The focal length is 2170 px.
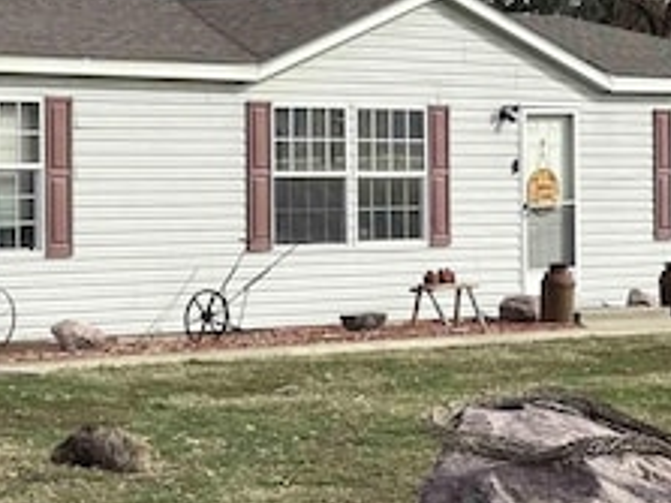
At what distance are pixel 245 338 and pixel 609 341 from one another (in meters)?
3.35

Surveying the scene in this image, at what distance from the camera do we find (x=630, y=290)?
24.7 m

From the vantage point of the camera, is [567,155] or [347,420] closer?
[347,420]

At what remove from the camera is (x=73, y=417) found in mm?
14070

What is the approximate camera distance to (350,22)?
2170 cm

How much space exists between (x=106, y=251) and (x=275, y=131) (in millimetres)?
2368

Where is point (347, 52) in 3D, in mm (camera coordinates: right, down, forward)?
(121, -1994, 21882)

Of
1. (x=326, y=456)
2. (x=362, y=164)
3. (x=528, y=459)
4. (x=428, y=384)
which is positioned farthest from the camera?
(x=362, y=164)

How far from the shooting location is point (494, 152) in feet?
76.6

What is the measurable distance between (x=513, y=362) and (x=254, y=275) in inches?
141

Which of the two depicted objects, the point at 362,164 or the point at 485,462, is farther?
the point at 362,164

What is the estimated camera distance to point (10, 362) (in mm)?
17650

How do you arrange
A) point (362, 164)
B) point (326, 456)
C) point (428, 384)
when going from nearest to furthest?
point (326, 456) → point (428, 384) → point (362, 164)

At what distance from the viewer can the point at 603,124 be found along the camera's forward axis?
2446 centimetres

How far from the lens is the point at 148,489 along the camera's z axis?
1115 centimetres

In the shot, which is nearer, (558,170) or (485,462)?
(485,462)

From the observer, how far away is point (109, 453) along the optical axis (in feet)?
38.3

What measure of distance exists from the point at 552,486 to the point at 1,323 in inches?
576

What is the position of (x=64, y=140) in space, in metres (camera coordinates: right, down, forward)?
(-2.45, -1.01, 19.61)

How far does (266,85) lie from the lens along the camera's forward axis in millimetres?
21306

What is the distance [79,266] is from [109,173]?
0.93 meters

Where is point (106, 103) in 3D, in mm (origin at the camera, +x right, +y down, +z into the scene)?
(-2115, -1368, 20045)

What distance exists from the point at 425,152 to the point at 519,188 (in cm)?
148
